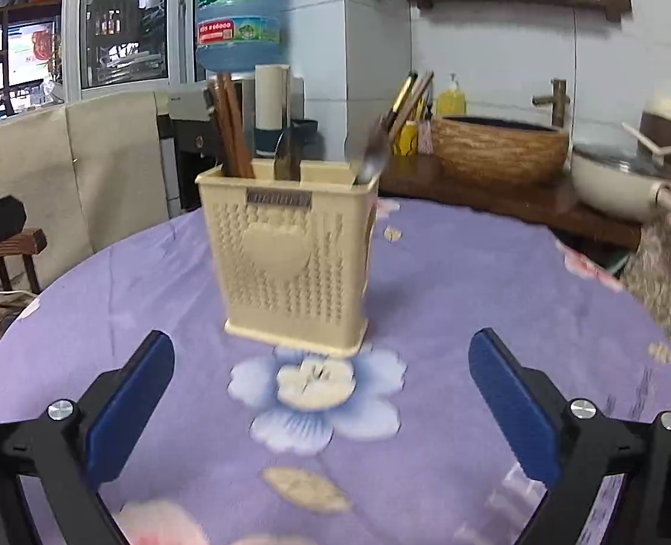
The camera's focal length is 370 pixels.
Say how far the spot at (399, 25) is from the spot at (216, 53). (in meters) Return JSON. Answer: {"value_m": 0.64}
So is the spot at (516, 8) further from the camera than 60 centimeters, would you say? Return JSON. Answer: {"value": true}
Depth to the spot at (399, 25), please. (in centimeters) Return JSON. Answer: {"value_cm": 104}
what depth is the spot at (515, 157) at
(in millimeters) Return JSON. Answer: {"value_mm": 727}
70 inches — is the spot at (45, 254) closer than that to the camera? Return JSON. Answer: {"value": true}
